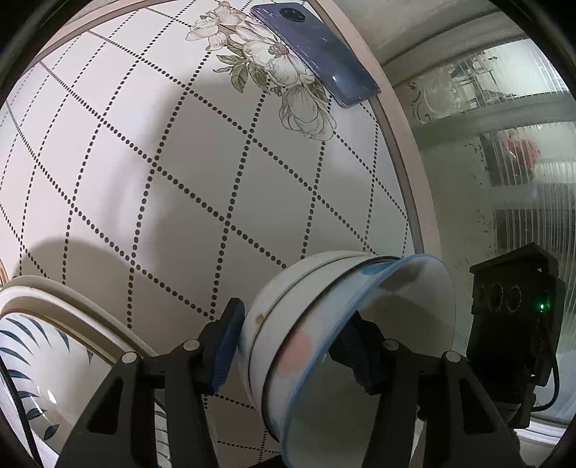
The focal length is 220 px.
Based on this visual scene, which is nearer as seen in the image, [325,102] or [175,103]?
[175,103]

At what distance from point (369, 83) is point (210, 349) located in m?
0.26

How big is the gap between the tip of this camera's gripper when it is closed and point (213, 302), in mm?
48

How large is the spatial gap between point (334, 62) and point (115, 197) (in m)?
0.22

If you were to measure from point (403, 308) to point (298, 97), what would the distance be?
17.1 centimetres

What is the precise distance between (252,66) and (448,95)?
0.29 meters

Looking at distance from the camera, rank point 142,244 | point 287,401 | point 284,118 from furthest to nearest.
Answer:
point 284,118 > point 142,244 > point 287,401

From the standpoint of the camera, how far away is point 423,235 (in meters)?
0.21

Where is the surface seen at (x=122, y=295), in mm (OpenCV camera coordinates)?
(-106, 32, 108)

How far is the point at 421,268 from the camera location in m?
0.08

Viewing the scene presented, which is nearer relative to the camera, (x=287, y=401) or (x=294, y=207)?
(x=287, y=401)

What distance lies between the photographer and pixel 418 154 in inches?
8.31

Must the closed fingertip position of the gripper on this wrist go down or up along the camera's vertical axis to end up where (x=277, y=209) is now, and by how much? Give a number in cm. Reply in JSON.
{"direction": "up", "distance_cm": 5.9}

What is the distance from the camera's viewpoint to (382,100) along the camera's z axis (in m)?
0.19

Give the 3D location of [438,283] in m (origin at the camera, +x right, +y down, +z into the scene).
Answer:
(0.071, 0.019, 0.085)

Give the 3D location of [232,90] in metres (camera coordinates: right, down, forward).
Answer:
(-0.042, -0.113, 0.129)

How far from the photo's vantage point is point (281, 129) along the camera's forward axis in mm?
145

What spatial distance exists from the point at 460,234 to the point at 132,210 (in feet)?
1.44

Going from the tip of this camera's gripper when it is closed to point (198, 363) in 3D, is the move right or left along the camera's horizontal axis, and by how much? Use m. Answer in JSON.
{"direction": "left", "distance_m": 0.033}

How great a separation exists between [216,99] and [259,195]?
79 mm

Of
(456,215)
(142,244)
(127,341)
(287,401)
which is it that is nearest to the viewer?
(287,401)

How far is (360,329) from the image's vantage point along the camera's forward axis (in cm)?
8.2

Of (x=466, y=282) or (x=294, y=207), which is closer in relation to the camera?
(x=294, y=207)

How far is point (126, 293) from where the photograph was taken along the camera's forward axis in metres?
0.11

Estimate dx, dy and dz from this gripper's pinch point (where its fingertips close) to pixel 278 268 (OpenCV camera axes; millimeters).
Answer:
(-7, -18, 19)

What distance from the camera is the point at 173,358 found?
0.06 metres

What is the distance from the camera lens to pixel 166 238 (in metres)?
0.12
